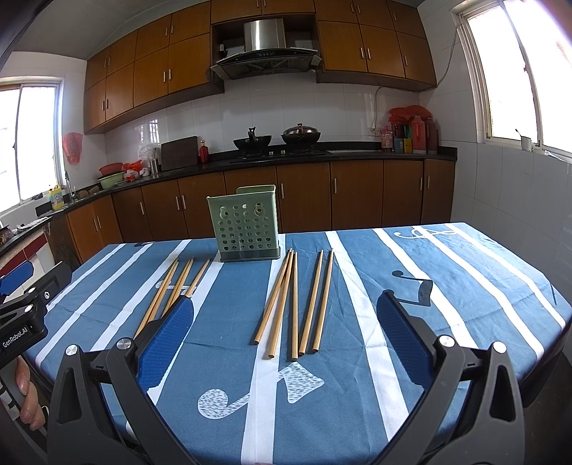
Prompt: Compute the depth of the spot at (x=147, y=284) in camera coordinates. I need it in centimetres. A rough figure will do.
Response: about 38 centimetres

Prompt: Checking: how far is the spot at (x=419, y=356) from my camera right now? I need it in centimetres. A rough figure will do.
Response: about 6 centimetres

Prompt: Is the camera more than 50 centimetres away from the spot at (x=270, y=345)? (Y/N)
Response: N

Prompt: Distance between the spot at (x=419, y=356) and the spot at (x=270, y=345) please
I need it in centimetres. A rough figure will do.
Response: about 22 centimetres

